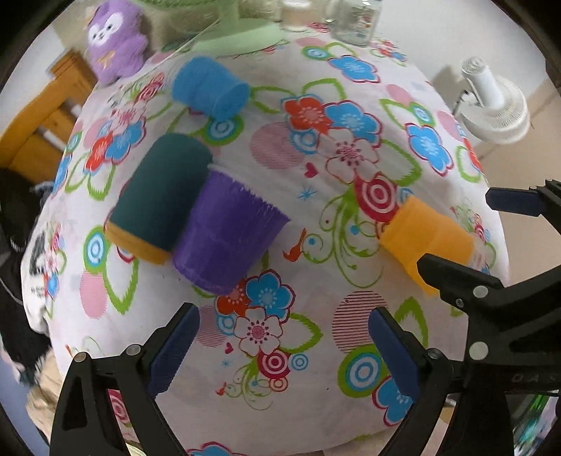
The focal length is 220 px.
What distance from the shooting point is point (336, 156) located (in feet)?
0.683

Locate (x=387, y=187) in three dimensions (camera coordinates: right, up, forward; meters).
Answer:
(0.111, 0.060, 0.203)

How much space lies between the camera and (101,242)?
18.6 cm

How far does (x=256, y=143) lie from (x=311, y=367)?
227 millimetres

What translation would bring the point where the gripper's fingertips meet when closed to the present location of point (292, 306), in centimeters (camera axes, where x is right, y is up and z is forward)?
(0.9, -1.8, 4.9)

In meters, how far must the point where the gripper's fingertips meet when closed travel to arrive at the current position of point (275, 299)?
0.052

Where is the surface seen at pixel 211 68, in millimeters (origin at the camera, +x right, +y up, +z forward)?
(-76, 188, 164)

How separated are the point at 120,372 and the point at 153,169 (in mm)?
149

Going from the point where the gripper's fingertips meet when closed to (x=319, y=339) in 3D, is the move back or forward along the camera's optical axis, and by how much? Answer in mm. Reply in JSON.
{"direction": "forward", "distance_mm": 44}

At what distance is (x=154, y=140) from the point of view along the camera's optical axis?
0.212 metres

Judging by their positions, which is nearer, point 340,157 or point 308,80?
point 340,157

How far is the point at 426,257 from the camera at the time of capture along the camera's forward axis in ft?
0.320

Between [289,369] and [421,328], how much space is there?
0.457 ft

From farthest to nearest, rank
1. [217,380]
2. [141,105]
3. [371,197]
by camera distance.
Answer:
[141,105] → [371,197] → [217,380]

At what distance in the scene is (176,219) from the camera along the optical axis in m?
0.159

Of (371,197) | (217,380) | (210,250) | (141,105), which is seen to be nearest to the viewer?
(210,250)

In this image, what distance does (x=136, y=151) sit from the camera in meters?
0.209

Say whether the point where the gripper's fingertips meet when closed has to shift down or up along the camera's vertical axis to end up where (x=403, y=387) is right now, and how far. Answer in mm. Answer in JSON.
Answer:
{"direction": "down", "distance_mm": 24}

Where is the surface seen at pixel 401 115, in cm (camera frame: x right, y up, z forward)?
(16.6, 18.0, 22.7)

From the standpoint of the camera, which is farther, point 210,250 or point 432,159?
point 432,159

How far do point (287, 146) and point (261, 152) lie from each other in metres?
0.028

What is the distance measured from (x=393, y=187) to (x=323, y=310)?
14.6 centimetres

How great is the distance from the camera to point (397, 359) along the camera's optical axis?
0.075 m

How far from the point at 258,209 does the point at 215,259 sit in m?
0.041

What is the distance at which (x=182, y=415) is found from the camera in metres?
0.153

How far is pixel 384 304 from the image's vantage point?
0.181m

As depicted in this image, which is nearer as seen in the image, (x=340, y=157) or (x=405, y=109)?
(x=340, y=157)
